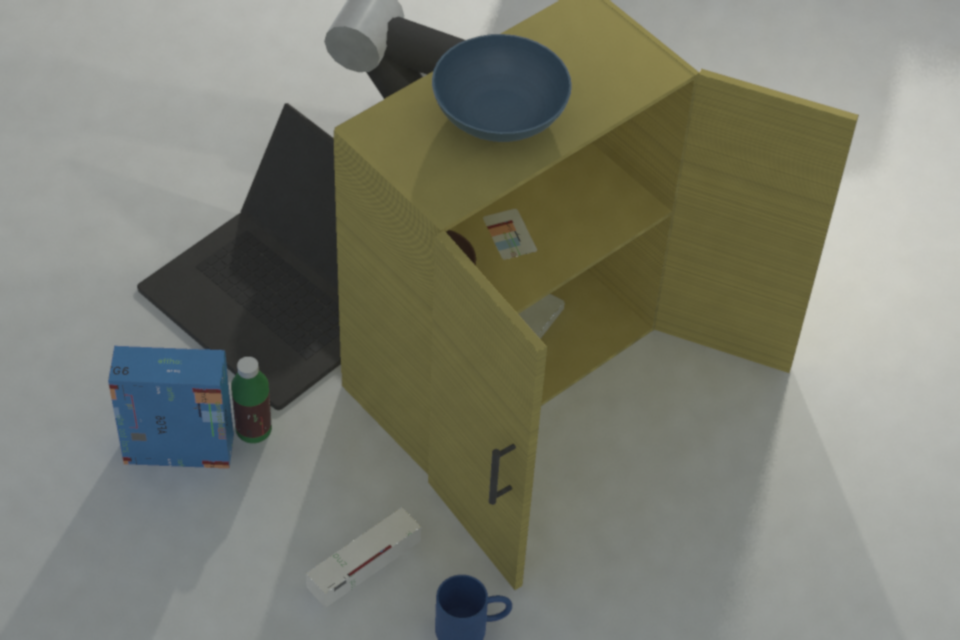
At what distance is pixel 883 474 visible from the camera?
3012 mm

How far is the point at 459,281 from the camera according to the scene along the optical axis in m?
2.52

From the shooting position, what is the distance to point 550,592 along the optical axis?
2864 mm

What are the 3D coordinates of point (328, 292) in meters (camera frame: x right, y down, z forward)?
(-0.243, -0.044, 3.176)

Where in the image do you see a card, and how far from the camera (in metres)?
(509, 234), 2.897 metres

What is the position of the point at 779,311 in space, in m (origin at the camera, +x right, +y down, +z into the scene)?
(0.456, -0.013, 3.019)

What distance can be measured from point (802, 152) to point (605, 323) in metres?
0.54

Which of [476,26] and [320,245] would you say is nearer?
[320,245]

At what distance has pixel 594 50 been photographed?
2737mm

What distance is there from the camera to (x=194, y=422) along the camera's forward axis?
2.88 metres

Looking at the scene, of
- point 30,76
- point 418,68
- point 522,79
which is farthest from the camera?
point 30,76

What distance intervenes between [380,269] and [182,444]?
0.44 m

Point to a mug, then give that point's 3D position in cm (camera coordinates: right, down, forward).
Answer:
(465,608), at (-2.1, 41.3, 283.8)

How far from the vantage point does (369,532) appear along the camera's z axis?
112.93 inches

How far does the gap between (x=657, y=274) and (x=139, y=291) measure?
0.83m

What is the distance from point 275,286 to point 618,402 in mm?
581

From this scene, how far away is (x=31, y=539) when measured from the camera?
2.89 m

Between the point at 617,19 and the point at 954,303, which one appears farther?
the point at 954,303

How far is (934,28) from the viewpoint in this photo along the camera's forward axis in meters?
3.62
